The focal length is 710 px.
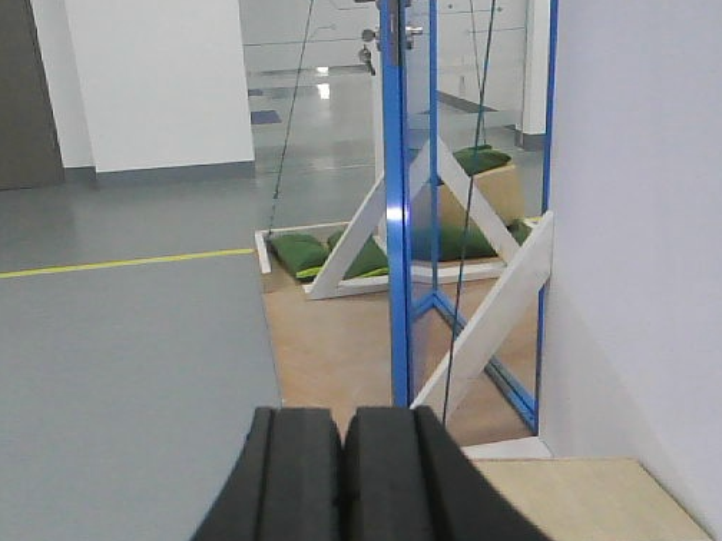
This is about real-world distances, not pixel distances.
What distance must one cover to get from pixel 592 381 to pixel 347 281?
1.379m

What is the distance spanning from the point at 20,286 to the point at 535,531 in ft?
10.387

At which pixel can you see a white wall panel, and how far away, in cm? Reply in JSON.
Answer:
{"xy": [669, 238], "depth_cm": 109.4}

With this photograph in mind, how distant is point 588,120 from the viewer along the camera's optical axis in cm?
130.5

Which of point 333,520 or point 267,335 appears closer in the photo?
point 333,520

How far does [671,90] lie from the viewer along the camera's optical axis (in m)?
1.054

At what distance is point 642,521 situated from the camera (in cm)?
108.1

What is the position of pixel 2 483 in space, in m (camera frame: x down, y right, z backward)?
(0.507, -0.854, -1.679)

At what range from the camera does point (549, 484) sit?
3.742ft

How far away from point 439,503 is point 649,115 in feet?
3.748

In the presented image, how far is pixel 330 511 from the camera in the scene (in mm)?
90

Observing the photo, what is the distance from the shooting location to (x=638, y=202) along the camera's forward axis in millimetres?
1167

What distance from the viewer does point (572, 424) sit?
1.492m

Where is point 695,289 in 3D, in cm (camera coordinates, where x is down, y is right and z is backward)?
(2.8, 48.0, -104.4)

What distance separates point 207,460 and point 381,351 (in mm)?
680

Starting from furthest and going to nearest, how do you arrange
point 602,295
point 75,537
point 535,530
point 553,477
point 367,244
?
point 367,244, point 75,537, point 602,295, point 553,477, point 535,530

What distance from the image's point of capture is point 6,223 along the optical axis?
3842 millimetres

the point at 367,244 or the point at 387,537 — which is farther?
the point at 367,244
